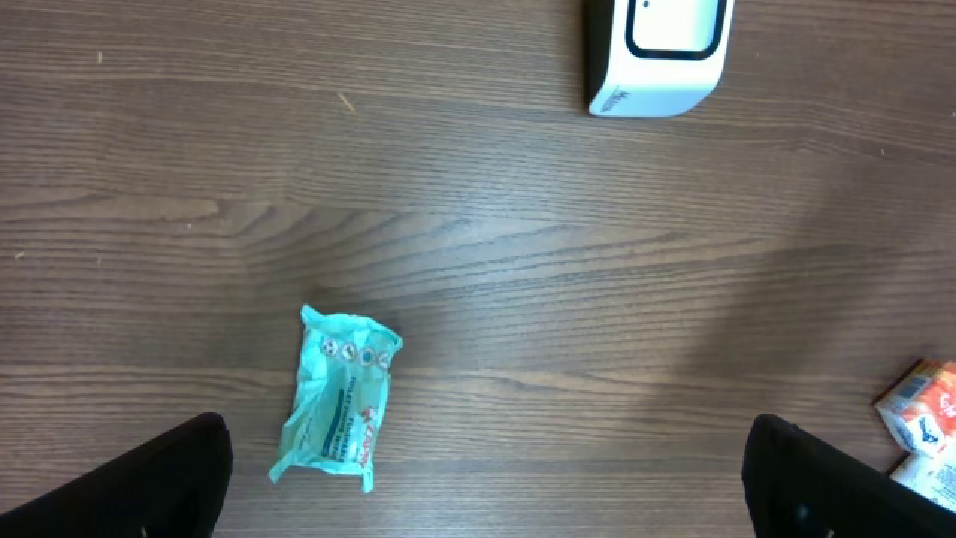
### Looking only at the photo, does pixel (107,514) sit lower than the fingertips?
yes

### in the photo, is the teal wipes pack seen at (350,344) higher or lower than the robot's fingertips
higher

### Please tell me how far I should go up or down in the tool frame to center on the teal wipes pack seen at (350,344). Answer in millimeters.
down 130

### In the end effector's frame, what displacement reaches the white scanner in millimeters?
right 122, up 70, forward 304

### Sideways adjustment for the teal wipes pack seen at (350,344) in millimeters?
left 94

